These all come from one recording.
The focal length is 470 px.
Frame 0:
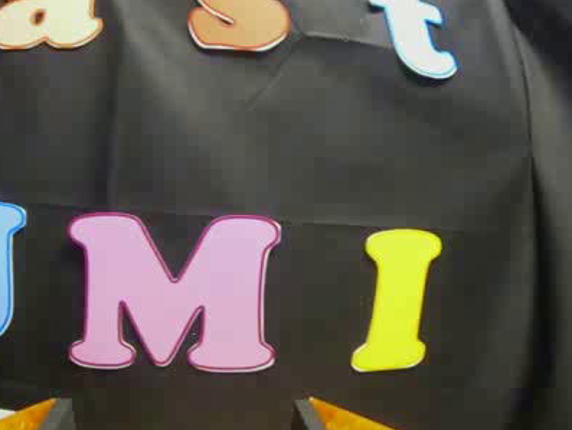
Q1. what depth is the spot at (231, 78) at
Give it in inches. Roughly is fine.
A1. 30in

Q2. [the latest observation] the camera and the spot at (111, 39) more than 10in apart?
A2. Yes

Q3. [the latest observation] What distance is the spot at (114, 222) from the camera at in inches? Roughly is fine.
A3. 27in

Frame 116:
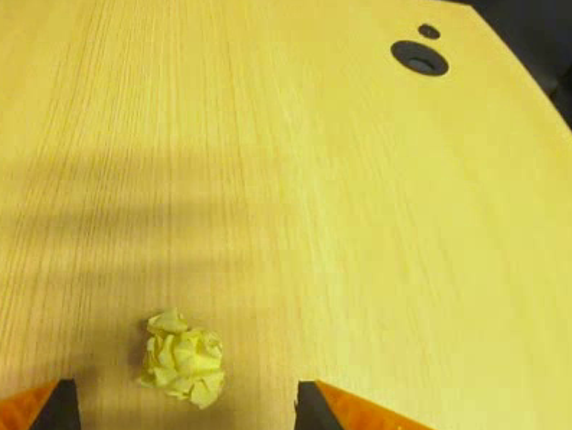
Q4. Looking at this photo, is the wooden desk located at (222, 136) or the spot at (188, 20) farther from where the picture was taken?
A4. The spot at (188, 20)

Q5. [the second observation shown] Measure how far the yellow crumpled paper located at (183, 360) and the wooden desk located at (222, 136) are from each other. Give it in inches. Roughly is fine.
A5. 6in

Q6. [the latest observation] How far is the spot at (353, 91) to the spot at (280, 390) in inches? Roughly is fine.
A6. 10in

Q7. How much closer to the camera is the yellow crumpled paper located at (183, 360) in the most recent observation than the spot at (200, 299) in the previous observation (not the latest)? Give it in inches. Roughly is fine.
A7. 22in

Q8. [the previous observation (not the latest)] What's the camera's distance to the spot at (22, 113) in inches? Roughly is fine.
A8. 26in

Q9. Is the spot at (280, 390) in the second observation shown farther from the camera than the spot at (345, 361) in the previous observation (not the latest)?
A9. No

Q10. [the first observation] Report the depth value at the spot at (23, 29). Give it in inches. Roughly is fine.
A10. 27in

